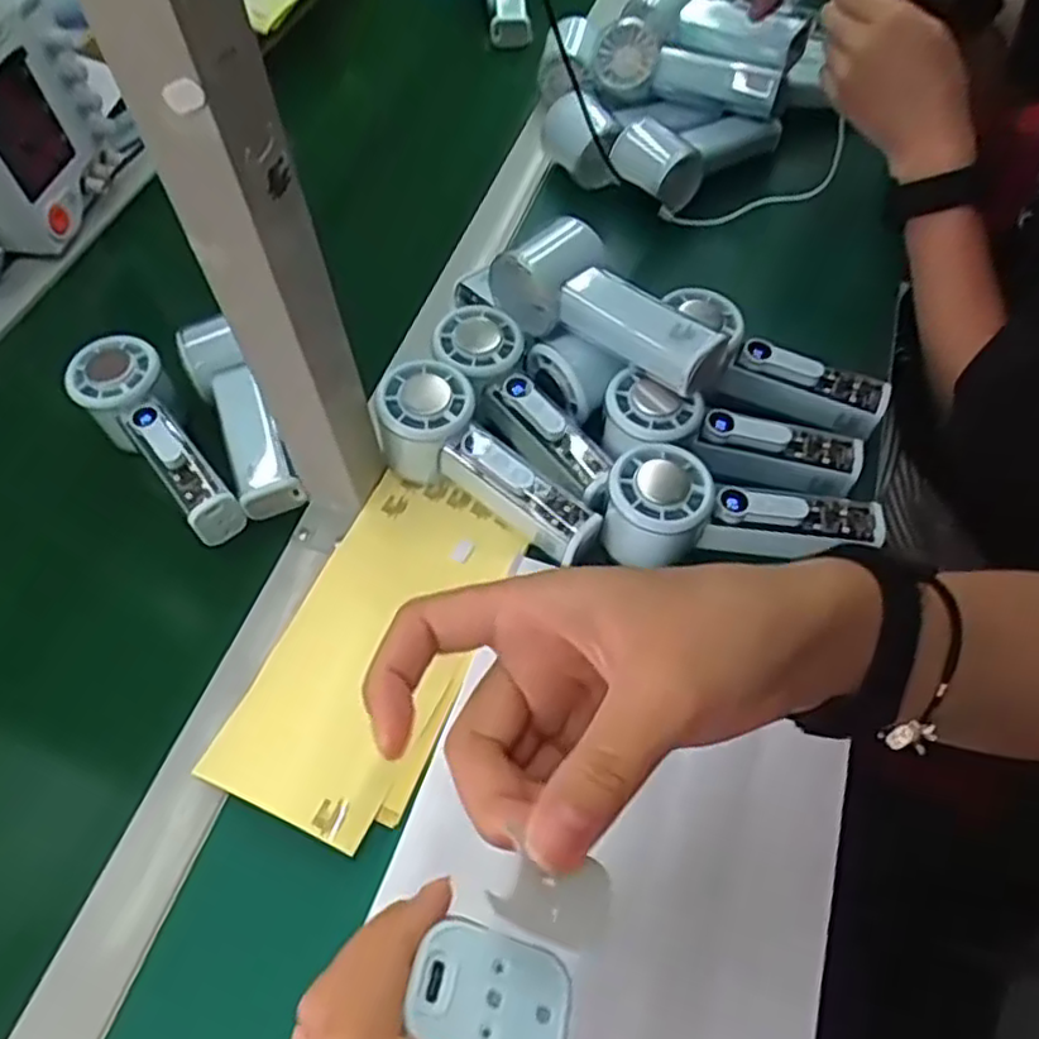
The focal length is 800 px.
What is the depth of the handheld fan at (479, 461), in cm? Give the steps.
Opposite edges: (386, 374), (570, 565)
Physical size ≈ 16.1 cm
Apparent size = √((570 - 386)² + (565 - 374)²) = 265 px
Depth = focal length · physical size / apparent size = 800 · 16.1 / 265 = 48.6 cm
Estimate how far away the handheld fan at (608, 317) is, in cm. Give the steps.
Opposite edges: (521, 245), (702, 390)
Physical size ≈ 14.2 cm
Apparent size = √((702 - 521)² + (390 - 245)²) = 232 px
Depth = focal length · physical size / apparent size = 800 · 14.2 / 232 = 49.0 cm
